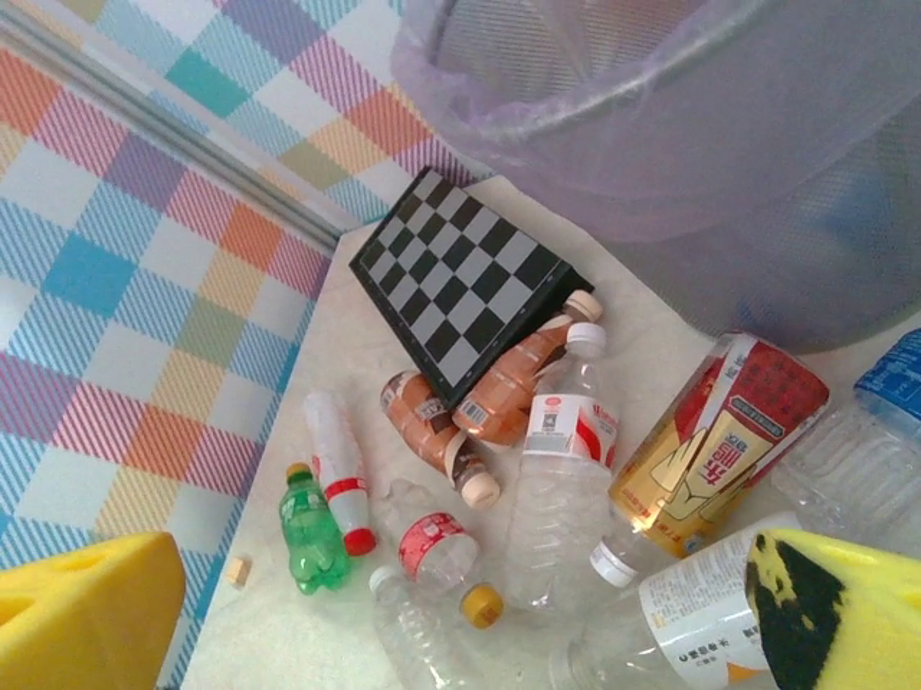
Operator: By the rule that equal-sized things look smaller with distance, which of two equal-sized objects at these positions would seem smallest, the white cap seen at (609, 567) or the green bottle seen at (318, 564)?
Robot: The green bottle.
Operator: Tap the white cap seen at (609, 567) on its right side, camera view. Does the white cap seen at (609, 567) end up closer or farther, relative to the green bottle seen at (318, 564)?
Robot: Closer.
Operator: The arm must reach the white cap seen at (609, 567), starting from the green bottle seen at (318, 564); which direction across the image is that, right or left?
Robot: Right.
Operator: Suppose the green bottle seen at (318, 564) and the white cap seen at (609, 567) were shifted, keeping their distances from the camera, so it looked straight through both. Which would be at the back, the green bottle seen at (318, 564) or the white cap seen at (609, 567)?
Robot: The green bottle.
